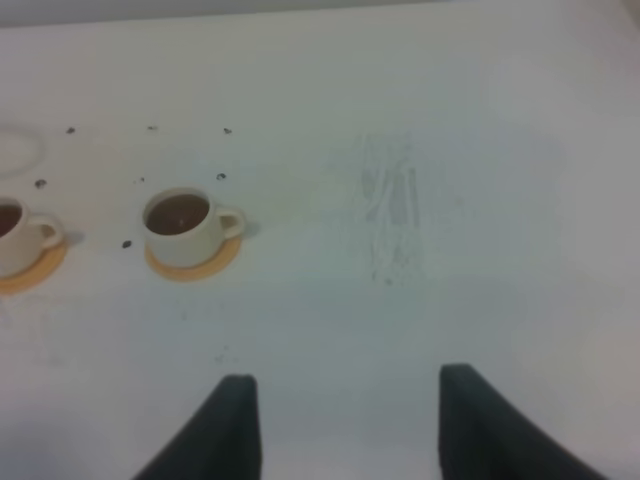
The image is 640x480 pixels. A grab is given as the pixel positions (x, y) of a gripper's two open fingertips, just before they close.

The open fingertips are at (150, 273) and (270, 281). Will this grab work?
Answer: No

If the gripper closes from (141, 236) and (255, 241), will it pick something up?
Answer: Yes

